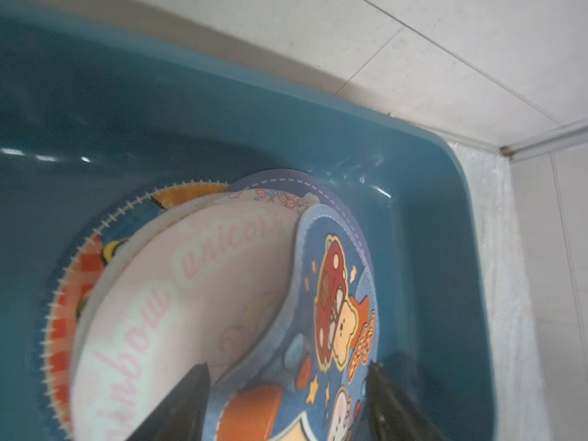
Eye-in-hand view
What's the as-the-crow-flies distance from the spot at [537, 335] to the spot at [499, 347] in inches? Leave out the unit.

6.0

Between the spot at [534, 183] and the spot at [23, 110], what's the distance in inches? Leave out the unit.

26.7

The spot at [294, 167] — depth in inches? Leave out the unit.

7.7

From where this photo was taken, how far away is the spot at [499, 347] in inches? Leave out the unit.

13.7

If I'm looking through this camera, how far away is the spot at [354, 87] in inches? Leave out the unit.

9.7

